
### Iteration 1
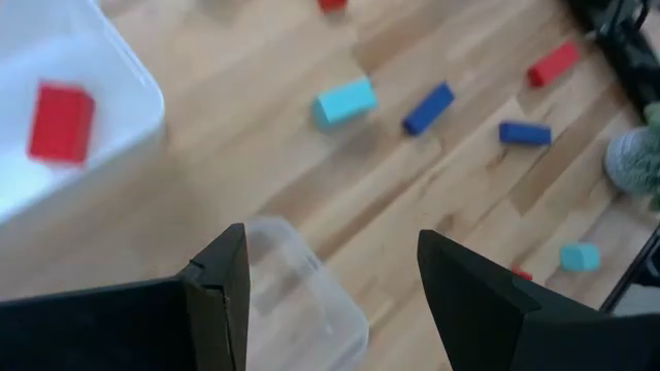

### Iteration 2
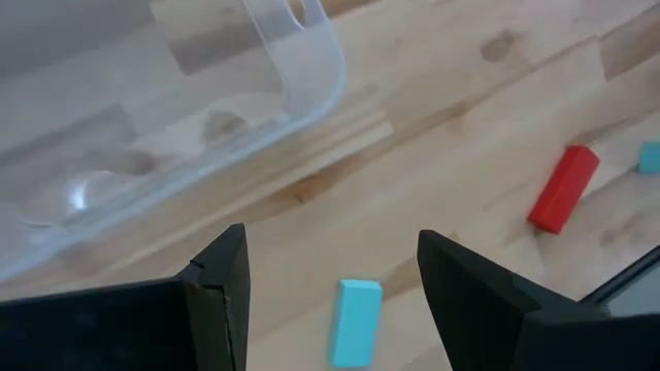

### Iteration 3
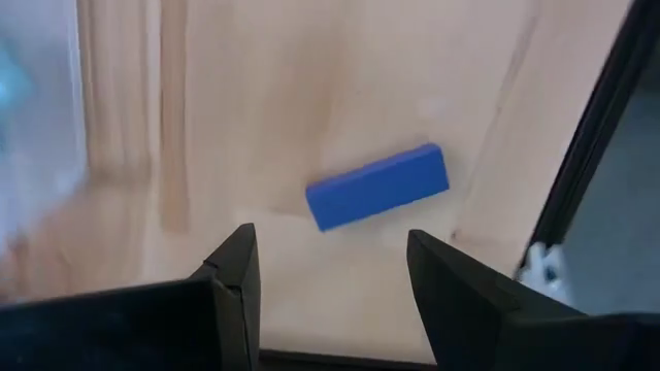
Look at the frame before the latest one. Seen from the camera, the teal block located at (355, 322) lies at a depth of 24.1 cm.
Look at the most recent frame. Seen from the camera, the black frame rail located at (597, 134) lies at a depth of 18.7 cm.
